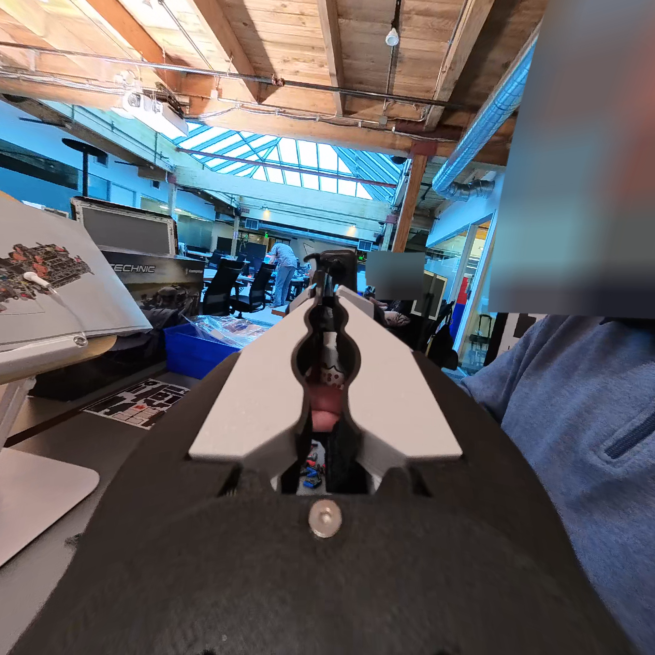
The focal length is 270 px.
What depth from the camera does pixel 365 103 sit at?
3.84m

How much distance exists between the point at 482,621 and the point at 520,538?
18mm

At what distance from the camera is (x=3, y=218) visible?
0.31 metres

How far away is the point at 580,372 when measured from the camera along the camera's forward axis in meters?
0.27

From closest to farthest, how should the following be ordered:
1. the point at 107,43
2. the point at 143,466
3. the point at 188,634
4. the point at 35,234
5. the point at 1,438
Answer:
the point at 188,634 < the point at 143,466 < the point at 1,438 < the point at 35,234 < the point at 107,43

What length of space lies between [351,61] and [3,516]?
4.46 metres

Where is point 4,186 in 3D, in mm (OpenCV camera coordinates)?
(-5801, -2526, 4932)

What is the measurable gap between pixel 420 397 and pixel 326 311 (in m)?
0.08

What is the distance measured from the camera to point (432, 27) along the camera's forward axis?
262.0 centimetres

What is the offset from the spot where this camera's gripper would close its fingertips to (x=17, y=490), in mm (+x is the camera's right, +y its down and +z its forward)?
(-339, 194, 149)

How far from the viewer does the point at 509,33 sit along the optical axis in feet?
8.28

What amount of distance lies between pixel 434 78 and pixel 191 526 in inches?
178.95

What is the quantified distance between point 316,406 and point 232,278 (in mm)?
2687

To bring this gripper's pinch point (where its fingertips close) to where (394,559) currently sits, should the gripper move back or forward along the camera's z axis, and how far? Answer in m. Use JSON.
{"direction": "back", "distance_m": 0.107}

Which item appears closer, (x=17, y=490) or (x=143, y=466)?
(x=143, y=466)

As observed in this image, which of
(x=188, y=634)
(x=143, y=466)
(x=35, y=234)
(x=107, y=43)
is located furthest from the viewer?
(x=107, y=43)

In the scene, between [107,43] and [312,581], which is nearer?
[312,581]

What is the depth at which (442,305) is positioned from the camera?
88.03 inches

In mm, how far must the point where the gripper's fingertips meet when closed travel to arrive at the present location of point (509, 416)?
301

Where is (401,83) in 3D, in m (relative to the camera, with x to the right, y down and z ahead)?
(0.915, -3.043, 3.421)

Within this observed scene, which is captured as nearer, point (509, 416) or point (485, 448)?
point (485, 448)

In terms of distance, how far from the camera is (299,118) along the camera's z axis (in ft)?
12.85

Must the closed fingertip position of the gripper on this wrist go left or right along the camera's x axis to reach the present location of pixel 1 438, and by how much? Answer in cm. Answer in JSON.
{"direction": "left", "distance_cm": 34.3}

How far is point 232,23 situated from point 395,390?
457.2 cm

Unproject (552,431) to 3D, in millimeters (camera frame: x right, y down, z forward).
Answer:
(215, 99, 262)

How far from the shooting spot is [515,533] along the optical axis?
0.166ft

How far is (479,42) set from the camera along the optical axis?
2667 millimetres
